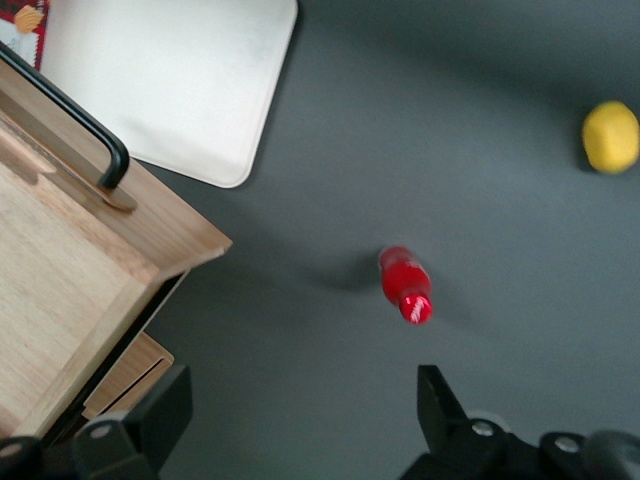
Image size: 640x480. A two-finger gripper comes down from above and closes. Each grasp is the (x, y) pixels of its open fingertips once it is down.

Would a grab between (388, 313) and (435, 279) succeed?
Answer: Yes

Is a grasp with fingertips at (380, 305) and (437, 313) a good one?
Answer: Yes

